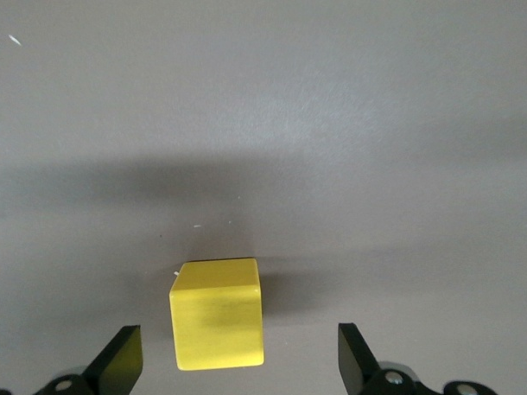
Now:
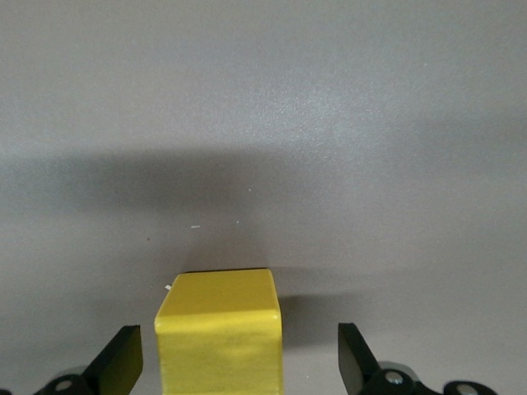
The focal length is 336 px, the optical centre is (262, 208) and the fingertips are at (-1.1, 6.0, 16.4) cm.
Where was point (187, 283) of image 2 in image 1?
[191, 269]
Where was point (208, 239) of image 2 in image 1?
[207, 235]
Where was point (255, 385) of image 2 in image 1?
[242, 340]
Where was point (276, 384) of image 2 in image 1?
[257, 339]
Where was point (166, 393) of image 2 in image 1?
[177, 347]
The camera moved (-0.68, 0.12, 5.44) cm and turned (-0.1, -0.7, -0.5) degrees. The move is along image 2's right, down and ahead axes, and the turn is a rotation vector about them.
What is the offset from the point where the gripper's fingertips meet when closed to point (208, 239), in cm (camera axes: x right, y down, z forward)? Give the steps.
Same point in image 1: (207, 235)
Lens distortion: small
Corrected for the turn = (207, 235) rotated by (0.1, 0.7, 0.5) degrees = (211, 234)
Shift in y = 234 − 239 = -5 px, too small to triangulate
Estimated depth ≈ 17.8 cm
Right of the camera = (x − centre x) × depth ÷ focal length = (208 − 262) × 17.8 ÷ 336 = -2.9 cm
Down from the camera = (y − centre y) × depth ÷ focal length = (239 − 208) × 17.8 ÷ 336 = 1.6 cm
From the fingertips = (right, down, depth) − fingertips = (-2.9, 1.6, 17.8) − (-1.1, 6.0, 16.4) = (-1.8, -4.4, 1.4) cm
Is that point where the fingertips would close? no
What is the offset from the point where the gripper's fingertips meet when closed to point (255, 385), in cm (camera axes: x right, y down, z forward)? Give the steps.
Same point in image 1: (242, 340)
Lens distortion: small
Corrected for the turn = (242, 340) rotated by (0.1, 0.7, 0.5) degrees = (245, 339)
Shift in y = 339 − 385 = -46 px
Pixels from centre = 339 − 208 = 131 px
Depth = (focal length × move down − pixels from centre × move ahead) ÷ shift = (336 × 0.12 − 131 × 5.44) ÷ (-46) = (40.32 − 712.64) ÷ (-46) = -672.32 ÷ (-46) = 14.6 cm
Right of the camera = (x − centre x) × depth ÷ focal length = (255 − 262) × 14.6 ÷ 336 = -0.3 cm
Down from the camera = (y − centre y) × depth ÷ focal length = (385 − 208) × 14.6 ÷ 336 = 7.7 cm
From the fingertips = (right, down, depth) − fingertips = (-0.3, 7.7, 14.6) − (-1.1, 6.0, 16.4) = (0.8, 1.7, -1.8) cm
Is that point where the fingertips would close? maybe
